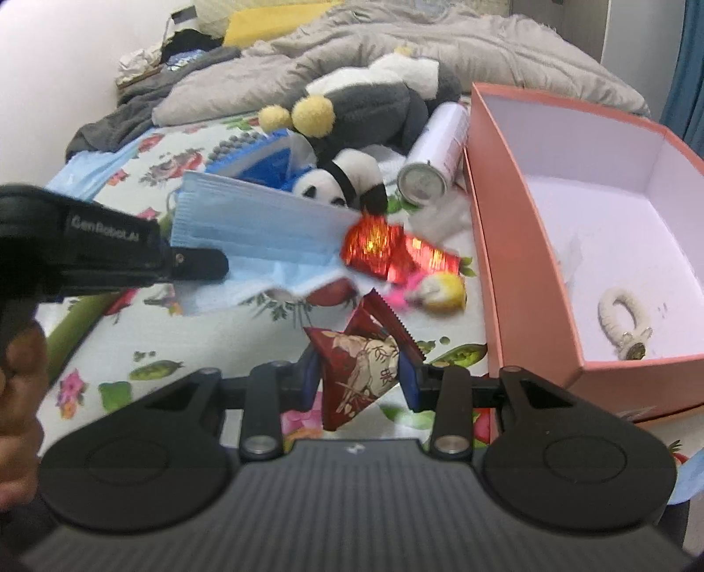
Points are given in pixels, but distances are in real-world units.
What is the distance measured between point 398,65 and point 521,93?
0.645ft

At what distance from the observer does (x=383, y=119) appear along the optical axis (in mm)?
364

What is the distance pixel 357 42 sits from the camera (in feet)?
1.718

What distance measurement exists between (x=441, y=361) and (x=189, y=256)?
0.183 meters

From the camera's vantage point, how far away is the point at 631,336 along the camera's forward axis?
0.194 metres

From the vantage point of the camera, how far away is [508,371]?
0.285 ft

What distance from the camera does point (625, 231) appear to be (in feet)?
0.985

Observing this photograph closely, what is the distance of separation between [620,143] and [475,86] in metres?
0.225

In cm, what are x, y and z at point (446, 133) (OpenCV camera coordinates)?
(10.7, -16.7, 36.0)

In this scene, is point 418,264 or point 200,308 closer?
point 200,308

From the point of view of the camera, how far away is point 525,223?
0.166 metres

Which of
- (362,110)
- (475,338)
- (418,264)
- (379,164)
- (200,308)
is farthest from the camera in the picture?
(379,164)

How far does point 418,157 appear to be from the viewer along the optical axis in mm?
326

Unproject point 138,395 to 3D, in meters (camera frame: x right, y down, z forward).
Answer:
(-0.189, 0.106, 0.220)

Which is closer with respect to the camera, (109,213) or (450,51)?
(109,213)

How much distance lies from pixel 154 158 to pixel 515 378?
63.5 cm

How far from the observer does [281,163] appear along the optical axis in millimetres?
330

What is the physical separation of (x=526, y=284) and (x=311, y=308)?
6.87 inches

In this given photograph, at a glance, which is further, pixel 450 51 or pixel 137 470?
pixel 450 51

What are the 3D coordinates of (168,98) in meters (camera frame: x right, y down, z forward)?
(-0.468, -0.428, 0.625)

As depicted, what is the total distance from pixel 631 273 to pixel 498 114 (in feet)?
0.780

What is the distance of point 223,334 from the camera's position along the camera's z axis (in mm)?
261

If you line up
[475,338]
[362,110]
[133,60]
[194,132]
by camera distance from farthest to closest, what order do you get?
[133,60] > [194,132] > [362,110] > [475,338]
